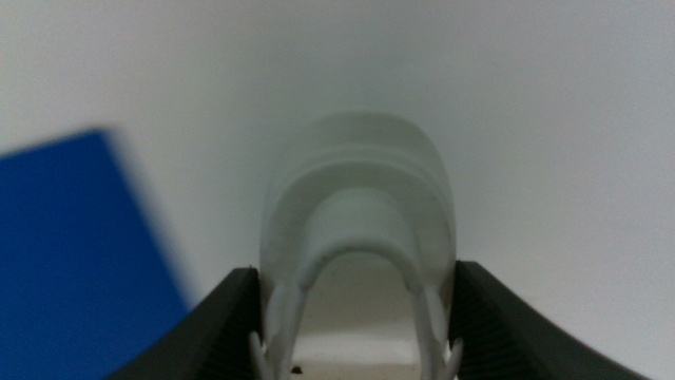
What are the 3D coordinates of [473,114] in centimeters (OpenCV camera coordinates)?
(5.3, -2.9, 17.7)

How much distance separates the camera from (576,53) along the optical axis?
173 millimetres

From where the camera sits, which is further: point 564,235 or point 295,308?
point 564,235

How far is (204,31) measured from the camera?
172 mm

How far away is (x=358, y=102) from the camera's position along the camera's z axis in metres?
0.18

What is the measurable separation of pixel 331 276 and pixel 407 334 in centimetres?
2.3

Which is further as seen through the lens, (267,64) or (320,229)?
(267,64)

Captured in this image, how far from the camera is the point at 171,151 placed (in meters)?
0.18

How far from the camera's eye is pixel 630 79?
0.572ft

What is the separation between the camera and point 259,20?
172 mm

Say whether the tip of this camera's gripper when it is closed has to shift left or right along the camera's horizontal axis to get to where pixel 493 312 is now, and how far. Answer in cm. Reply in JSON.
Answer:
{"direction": "right", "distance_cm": 2.4}

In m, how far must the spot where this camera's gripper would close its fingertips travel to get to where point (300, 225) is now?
0.04

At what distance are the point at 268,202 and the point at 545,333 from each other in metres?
0.11

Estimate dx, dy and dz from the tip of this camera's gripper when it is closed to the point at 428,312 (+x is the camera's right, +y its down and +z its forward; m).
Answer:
(0.019, 0.000, 0.009)

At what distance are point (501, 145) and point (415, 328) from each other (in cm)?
9.0

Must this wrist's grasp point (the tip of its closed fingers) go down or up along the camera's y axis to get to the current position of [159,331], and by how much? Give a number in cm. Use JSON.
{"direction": "down", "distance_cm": 2.4}

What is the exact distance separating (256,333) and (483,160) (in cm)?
10.9

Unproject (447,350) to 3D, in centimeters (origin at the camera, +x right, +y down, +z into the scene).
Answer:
(3.3, 4.4, 13.3)

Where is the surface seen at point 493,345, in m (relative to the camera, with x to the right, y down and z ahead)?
(0.031, 0.029, 0.092)

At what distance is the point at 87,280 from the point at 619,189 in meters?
0.21

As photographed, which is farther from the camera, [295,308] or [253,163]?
[253,163]

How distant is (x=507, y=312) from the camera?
9.0 centimetres

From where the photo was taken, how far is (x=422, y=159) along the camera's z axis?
0.18 meters

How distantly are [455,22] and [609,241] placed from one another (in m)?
0.10

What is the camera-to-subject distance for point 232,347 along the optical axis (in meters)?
0.10
